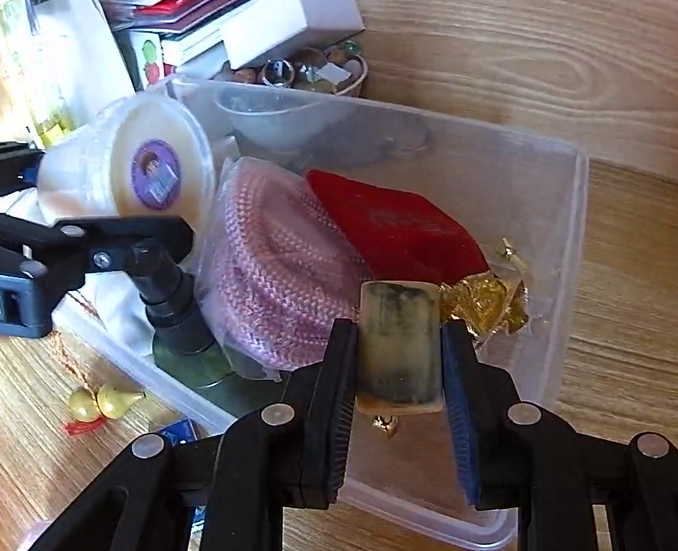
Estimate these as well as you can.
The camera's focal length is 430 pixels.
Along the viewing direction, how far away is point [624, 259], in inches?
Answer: 8.0 inches
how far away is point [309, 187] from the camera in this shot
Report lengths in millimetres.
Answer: 158 millimetres
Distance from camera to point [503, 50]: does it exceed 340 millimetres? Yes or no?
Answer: no
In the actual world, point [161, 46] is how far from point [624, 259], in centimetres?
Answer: 32.4 centimetres
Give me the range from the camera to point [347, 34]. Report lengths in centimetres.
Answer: 26.6 centimetres
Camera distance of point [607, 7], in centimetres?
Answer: 18.3 centimetres
